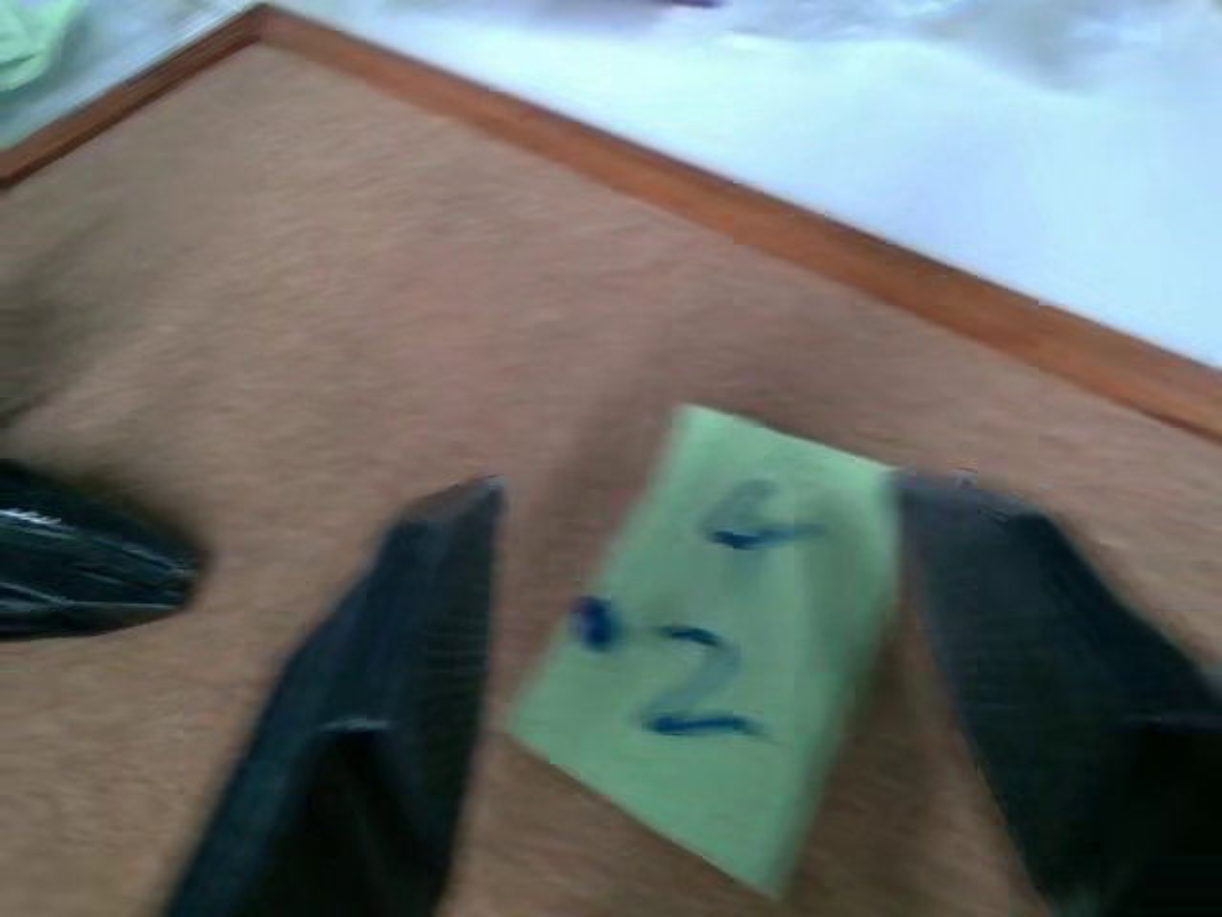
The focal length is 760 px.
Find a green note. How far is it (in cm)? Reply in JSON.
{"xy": [745, 583], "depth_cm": 15.1}
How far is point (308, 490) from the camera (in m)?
0.17
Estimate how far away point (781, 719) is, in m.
0.14
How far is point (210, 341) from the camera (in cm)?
20.1
